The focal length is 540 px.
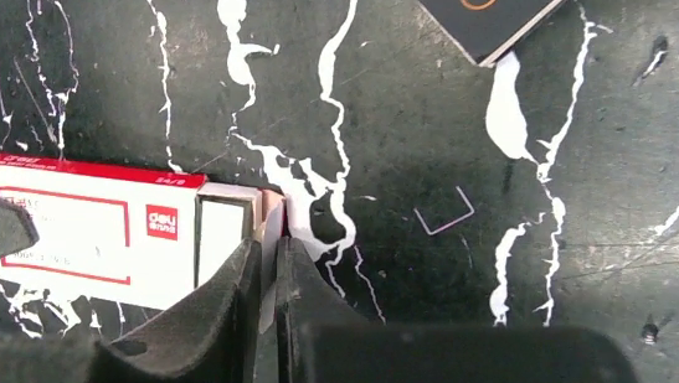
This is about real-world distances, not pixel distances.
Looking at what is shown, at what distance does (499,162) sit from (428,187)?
0.018 m

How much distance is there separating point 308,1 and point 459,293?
0.083m

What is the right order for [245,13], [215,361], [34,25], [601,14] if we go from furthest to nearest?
[34,25] > [245,13] > [601,14] > [215,361]

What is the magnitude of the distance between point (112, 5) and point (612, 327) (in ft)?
0.518

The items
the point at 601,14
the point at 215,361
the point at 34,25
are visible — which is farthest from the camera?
the point at 34,25

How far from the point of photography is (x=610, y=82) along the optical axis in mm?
119

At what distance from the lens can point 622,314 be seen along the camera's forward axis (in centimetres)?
12.9

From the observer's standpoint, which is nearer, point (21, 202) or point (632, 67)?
point (632, 67)

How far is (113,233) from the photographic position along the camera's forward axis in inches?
5.87

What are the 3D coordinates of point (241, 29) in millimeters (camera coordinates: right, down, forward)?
(-26, -44, 142)

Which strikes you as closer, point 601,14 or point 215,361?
point 215,361

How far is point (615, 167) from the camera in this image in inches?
4.81

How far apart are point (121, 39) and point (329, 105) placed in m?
0.068

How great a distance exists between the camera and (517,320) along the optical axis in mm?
137

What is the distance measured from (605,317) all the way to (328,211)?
71mm

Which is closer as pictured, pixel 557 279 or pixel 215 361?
pixel 215 361

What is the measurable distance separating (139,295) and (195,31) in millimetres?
78

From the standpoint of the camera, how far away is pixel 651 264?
0.409 feet

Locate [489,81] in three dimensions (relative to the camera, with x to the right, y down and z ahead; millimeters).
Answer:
(34, -25, 126)

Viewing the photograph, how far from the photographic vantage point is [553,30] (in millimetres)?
120

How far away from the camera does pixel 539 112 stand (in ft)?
0.408

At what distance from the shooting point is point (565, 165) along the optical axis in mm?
125

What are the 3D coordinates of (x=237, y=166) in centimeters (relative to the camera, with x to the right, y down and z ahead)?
(-2.9, -0.7, 15.2)
